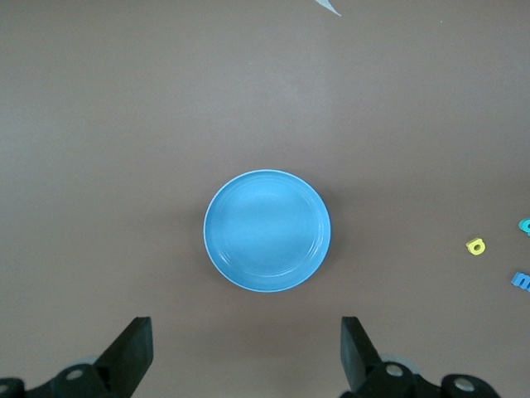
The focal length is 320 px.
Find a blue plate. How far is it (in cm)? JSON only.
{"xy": [267, 227], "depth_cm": 51.5}
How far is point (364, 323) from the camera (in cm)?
54.9
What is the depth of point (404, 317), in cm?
54.7
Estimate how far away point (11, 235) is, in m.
0.526
